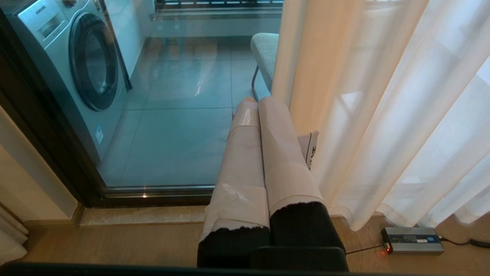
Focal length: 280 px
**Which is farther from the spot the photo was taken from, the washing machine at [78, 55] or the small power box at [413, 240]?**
The small power box.

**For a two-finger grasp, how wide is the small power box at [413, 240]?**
10.5 centimeters.

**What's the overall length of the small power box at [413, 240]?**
24.0 centimeters.

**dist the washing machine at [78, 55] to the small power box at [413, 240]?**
146.2 centimeters.

